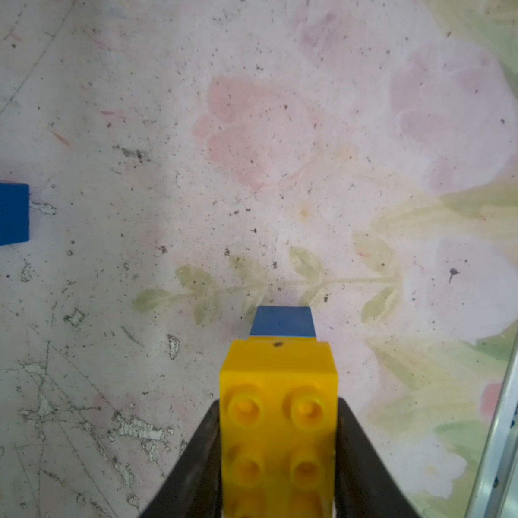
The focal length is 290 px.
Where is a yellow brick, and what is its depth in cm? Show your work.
Pixel: (277, 378)
Opposite edges: (220, 427), (335, 427)
Size in the image = 335 - 220 = 115 px
Physical size ≈ 3.0 cm
Distance = focal length · physical size / size in the image = 290 · 3.0 / 115 = 7.6 cm
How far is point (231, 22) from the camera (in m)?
0.151
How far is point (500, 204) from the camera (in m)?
0.161
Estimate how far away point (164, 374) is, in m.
0.184
